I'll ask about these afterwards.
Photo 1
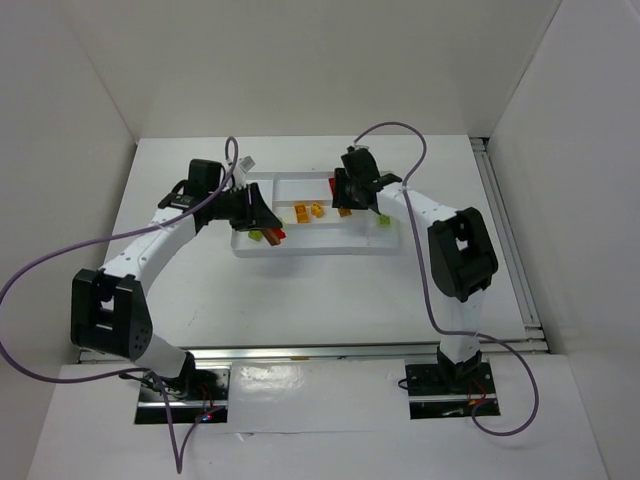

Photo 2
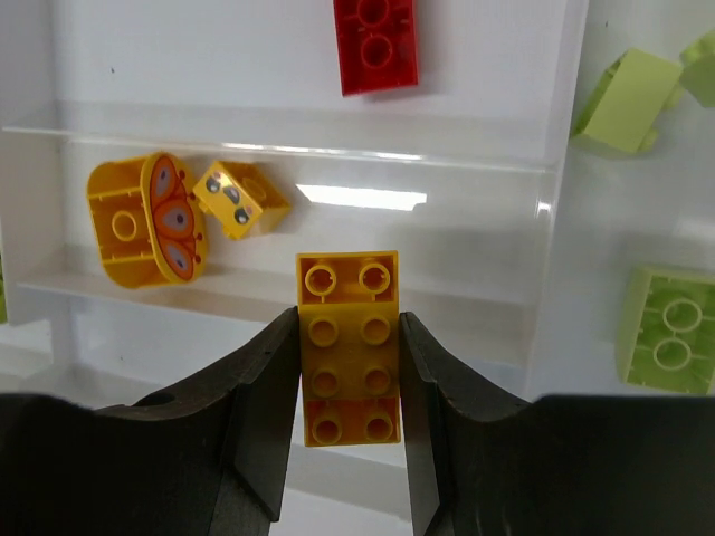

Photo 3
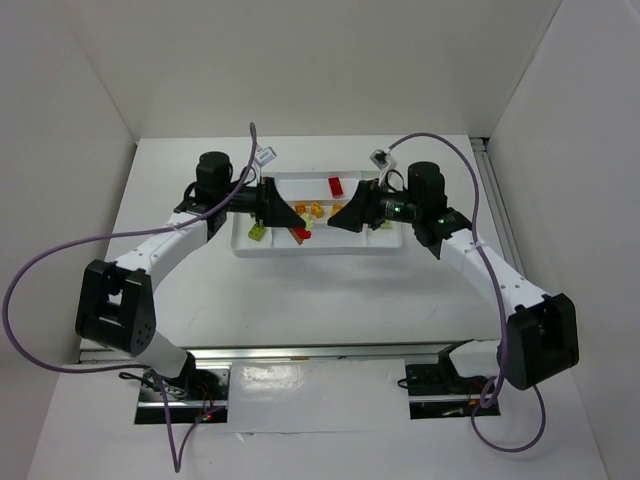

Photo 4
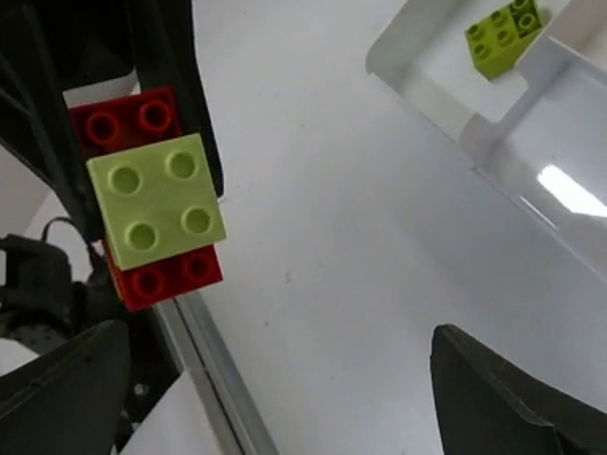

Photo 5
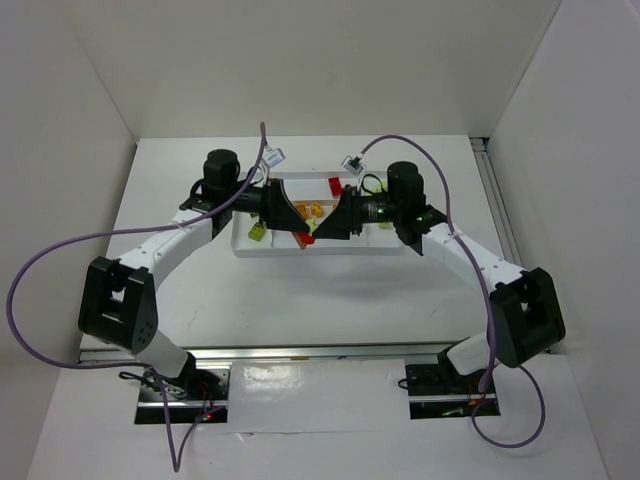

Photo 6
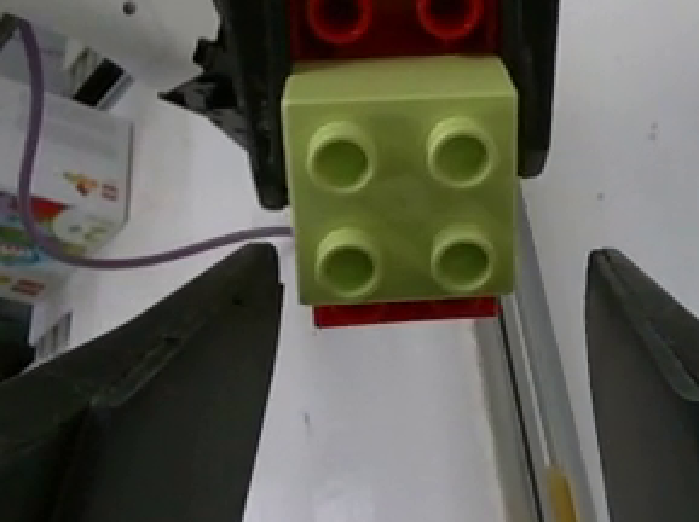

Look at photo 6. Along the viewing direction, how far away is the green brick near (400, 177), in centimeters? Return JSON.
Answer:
{"result_cm": 13.0}
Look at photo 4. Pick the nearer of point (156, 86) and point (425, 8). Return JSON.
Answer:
{"result": "point (156, 86)"}
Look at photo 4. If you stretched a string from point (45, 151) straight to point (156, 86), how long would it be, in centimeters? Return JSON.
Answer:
{"result_cm": 5.0}
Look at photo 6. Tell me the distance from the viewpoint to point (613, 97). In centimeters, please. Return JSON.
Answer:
{"result_cm": 45.4}
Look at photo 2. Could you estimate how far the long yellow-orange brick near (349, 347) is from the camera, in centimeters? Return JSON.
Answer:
{"result_cm": 13.4}
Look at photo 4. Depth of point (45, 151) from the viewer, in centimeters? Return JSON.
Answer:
{"result_cm": 19.0}
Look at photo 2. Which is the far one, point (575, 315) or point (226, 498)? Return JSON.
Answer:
{"result": "point (575, 315)"}
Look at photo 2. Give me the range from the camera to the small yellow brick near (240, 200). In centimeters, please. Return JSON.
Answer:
{"result_cm": 18.9}
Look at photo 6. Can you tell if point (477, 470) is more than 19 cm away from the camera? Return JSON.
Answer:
{"result": true}
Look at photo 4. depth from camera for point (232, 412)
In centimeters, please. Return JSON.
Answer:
{"result_cm": 49.4}
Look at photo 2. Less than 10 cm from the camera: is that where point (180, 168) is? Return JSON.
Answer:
{"result": false}
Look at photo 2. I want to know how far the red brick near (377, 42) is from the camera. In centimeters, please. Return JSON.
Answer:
{"result_cm": 17.5}
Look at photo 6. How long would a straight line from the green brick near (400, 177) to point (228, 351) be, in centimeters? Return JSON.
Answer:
{"result_cm": 3.2}
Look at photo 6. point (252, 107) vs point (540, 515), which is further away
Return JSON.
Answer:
{"result": "point (540, 515)"}
